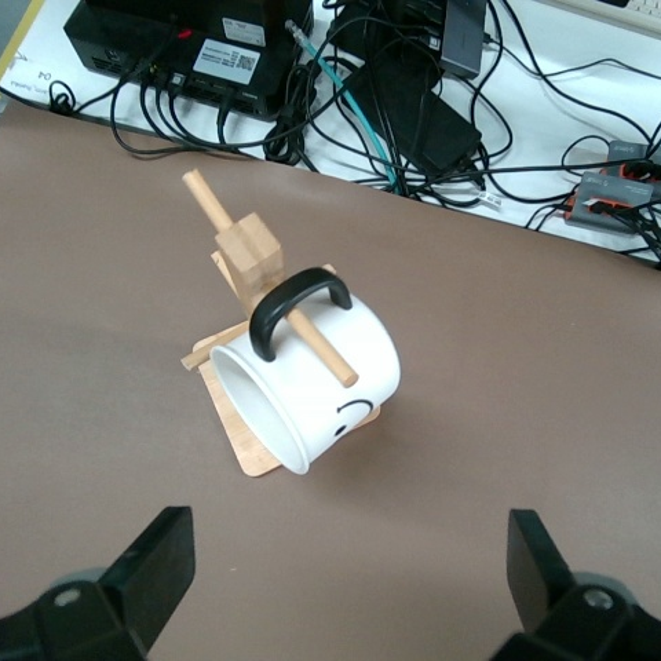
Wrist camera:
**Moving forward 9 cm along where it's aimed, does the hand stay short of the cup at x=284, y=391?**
yes

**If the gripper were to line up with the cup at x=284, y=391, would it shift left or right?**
left

